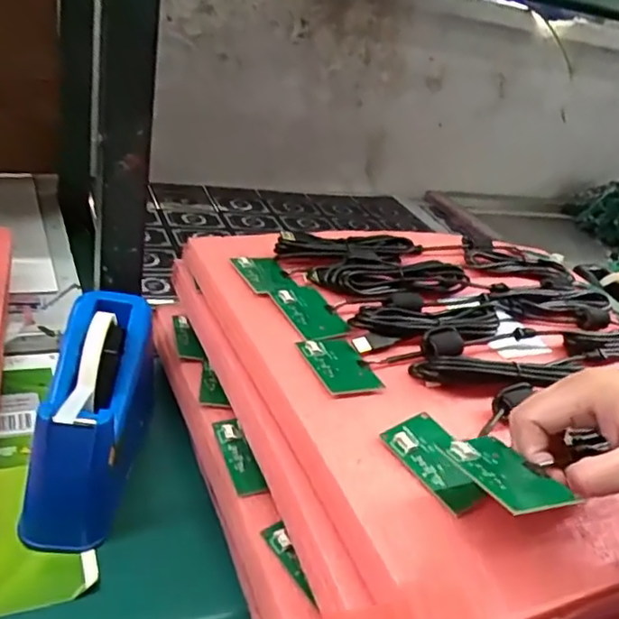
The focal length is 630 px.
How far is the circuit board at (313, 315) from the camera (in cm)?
53.1
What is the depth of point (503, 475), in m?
0.341
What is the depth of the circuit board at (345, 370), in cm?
47.1
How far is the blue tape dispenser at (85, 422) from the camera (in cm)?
50.1
